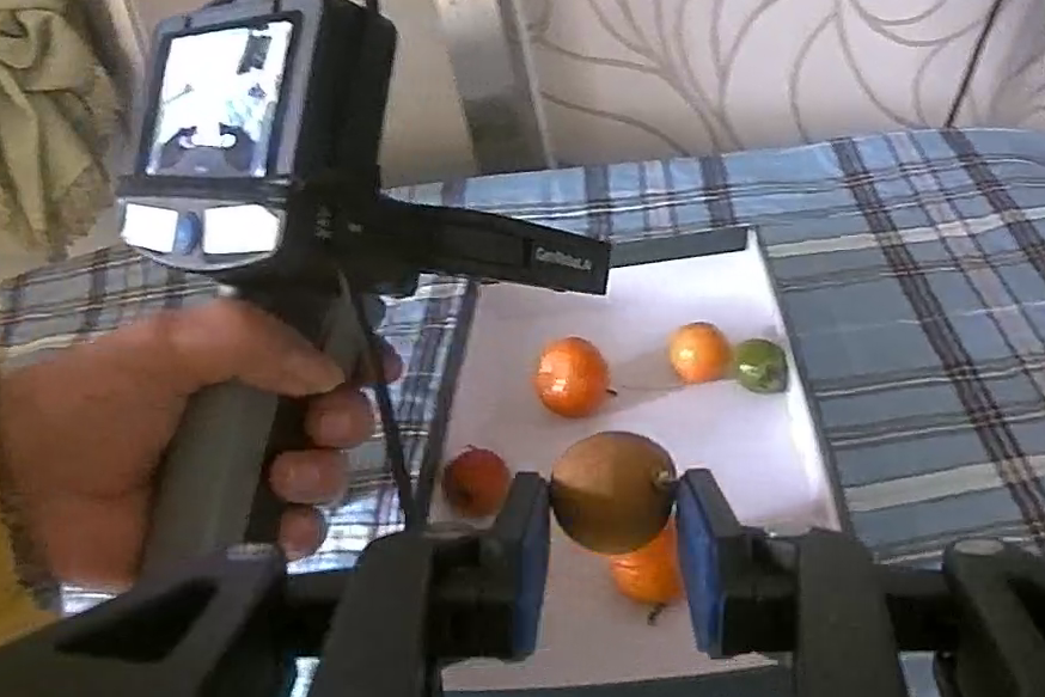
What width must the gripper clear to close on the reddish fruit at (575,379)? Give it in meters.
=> 0.038 meters
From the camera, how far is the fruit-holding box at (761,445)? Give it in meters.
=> 0.412 meters
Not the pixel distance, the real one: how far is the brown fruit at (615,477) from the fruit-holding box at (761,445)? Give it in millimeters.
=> 294 millimeters
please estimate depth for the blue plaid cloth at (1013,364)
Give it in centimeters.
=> 42.9 centimeters
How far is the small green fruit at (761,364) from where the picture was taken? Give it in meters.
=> 0.433 meters
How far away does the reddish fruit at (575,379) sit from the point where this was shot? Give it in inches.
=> 17.2 inches
